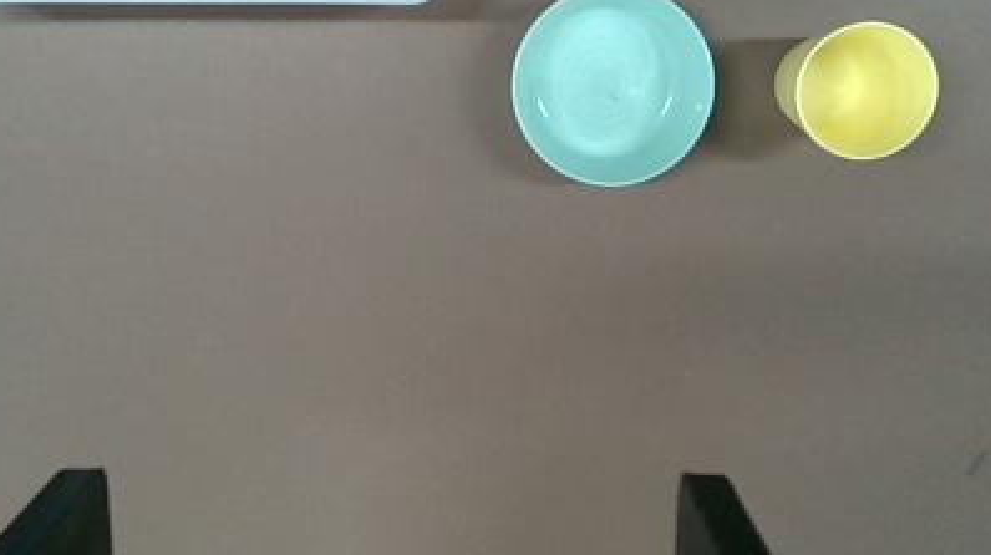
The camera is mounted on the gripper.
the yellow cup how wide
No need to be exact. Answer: 8 centimeters
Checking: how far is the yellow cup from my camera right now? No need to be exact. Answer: 58 centimeters
